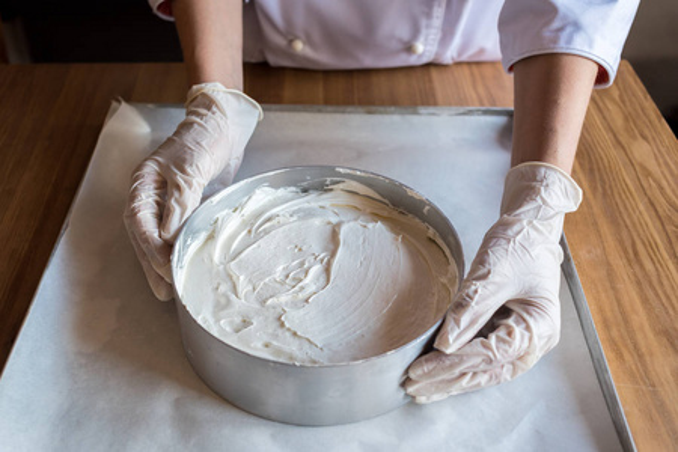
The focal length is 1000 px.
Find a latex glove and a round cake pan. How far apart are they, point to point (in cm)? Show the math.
Latex glove: pixel (505, 293), depth ≈ 81.4 cm
Round cake pan: pixel (287, 377), depth ≈ 75.1 cm
Gap across the image ≈ 18.4 cm
Depth gap = 81.4 - 75.1 = 6.3 cm
Distance = √(gap across the image² + depth gap²) = √(18.4² + 6.3²) = 19.4 cm
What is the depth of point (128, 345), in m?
0.849
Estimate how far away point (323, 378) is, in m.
0.748
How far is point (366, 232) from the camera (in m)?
0.902
